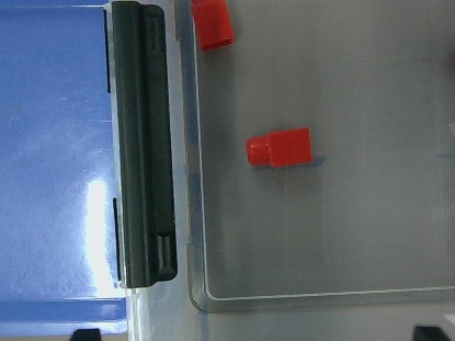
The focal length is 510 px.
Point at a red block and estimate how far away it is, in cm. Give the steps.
Position in the image: (287, 147)
Edge pixels: (246, 153), (311, 145)
Apparent size = √((311 - 246)² + (153 - 145)²) = 65 px
Physical size ≈ 5.8 cm
Depth = focal length · physical size / apparent size = 510 · 5.8 / 65 = 45.5 cm
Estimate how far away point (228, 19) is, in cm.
45.2
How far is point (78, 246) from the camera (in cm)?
49.6
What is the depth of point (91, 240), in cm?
49.6
